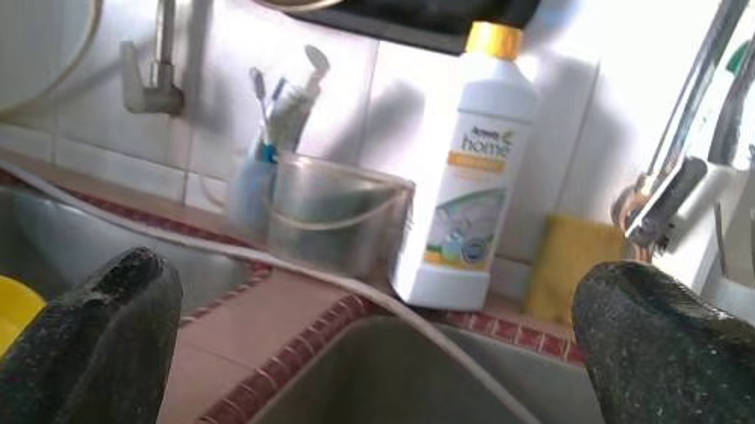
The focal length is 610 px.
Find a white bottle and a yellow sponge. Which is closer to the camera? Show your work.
White bottle: at (475, 126), depth ≈ 45.2 cm
Yellow sponge: at (577, 244), depth ≈ 50.0 cm
Depths: 45.2 < 50.0
Closer: white bottle
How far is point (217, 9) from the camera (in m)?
0.608
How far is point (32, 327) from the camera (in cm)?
7.0
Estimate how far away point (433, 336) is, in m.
0.482
